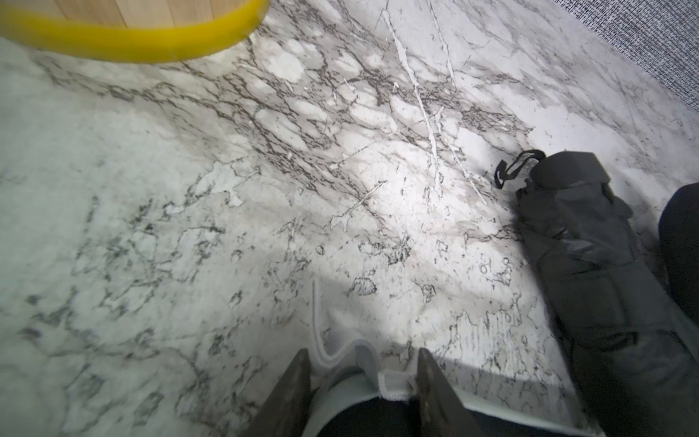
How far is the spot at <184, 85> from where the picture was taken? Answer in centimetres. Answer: 11.3 centimetres
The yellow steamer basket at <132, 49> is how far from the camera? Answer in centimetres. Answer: 10.6 centimetres
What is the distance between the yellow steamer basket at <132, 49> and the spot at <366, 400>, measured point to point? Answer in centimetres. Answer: 16.6 centimetres
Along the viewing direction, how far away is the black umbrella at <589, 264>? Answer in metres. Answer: 0.134 metres
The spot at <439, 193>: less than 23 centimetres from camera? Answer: yes
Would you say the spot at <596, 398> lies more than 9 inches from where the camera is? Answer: no
